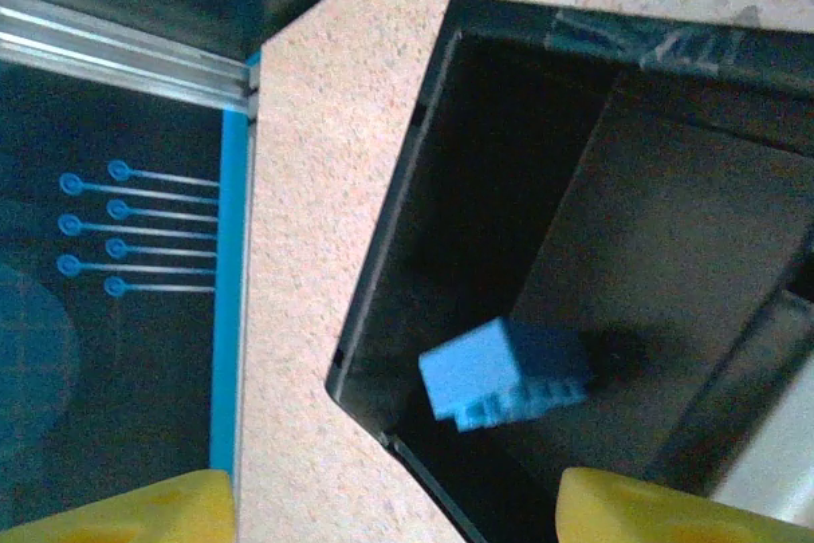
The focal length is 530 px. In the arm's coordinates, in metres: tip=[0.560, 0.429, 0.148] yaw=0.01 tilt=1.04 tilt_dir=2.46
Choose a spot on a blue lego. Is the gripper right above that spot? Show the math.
Blue lego: at (506, 372)
Going straight down, the gripper lands at: (696, 434)
Offset right in the image ≈ -0.030 m
Offset up in the image ≈ 0.020 m
Image right, in the arm's axes = (cos(yaw), sin(yaw)) = (cos(0.01), sin(0.01)) = (1.000, 0.010)
Image up, in the arm's axes = (-sin(yaw), cos(yaw)) = (-0.010, 1.000)
Move = offset right * image right + offset up * image up = -0.030 * (1.000, 0.010) + 0.020 * (-0.010, 1.000) = (-0.030, 0.020) m
Target = tip + move = (0.560, 0.429) + (-0.030, 0.020) = (0.530, 0.449) m
Length of the move = sqrt((-0.030)^2 + 0.020^2) = 0.036 m
Lined up (within 0.02 m)? 0.036 >= 0.02, so no
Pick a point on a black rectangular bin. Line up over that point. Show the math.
Black rectangular bin: at (604, 174)
Going straight down, the gripper lands at: (696, 434)
Offset right in the image ≈ -0.023 m
Offset up in the image ≈ 0.091 m
Image right, in the arm's axes = (cos(yaw), sin(yaw)) = (cos(0.01), sin(0.01)) = (1.000, 0.010)
Image up, in the arm's axes = (-sin(yaw), cos(yaw)) = (-0.010, 1.000)
Move = offset right * image right + offset up * image up = -0.023 * (1.000, 0.010) + 0.091 * (-0.010, 1.000) = (-0.024, 0.091) m
Target = tip + move = (0.560, 0.429) + (-0.024, 0.091) = (0.536, 0.520) m
Length of the move = sqrt((-0.024)^2 + 0.091^2) = 0.094 m
Lined up to begin with (within 0.02 m)? 0.094 >= 0.02, so no
